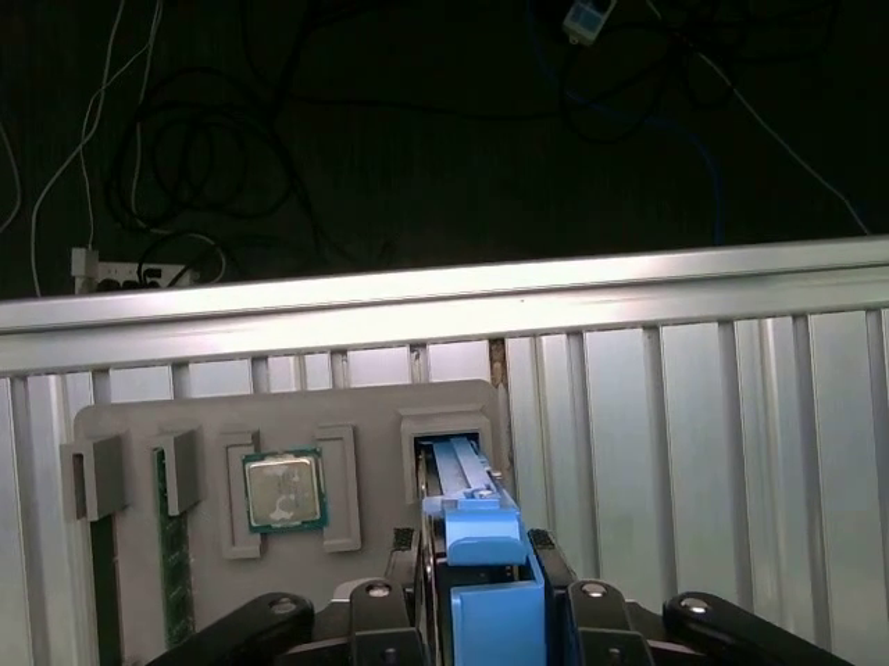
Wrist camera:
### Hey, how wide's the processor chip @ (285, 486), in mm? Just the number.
35

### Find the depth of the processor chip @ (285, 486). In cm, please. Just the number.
25.3

